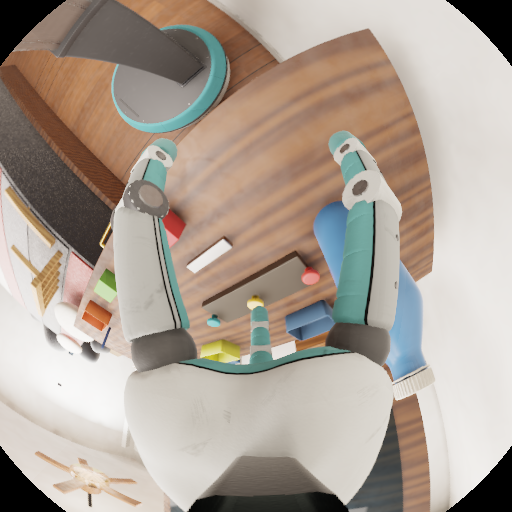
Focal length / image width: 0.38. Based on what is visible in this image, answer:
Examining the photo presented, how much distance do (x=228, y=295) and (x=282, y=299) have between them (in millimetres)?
132

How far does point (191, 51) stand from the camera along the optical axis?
1.437ft

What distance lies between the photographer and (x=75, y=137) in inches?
29.11

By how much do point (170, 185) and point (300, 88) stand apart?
234 mm

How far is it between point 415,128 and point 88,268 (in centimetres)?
126.6

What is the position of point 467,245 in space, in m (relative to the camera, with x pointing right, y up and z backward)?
(0.565, 0.028, -0.286)

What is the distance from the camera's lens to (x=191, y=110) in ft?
2.10

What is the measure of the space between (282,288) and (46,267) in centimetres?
109.8

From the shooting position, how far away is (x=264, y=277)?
368 millimetres

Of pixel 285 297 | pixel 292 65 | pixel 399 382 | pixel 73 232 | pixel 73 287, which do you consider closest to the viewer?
pixel 399 382

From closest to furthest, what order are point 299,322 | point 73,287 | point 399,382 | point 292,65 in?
point 399,382 → point 292,65 → point 299,322 → point 73,287

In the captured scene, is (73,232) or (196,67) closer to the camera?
(196,67)

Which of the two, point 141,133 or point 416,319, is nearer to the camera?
point 416,319

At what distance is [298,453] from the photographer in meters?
0.02

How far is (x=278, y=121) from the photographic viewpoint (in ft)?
0.68

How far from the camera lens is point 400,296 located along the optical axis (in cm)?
13.7

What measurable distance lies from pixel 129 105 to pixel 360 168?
104.7 centimetres

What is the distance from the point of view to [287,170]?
0.26m

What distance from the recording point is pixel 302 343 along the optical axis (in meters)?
1.29

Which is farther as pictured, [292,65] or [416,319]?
[292,65]

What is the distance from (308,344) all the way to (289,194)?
1.26m

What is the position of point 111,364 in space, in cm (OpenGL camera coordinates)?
(-349.9, -262.7, -319.0)

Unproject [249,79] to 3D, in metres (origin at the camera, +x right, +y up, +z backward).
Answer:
(-0.034, 0.937, -0.714)
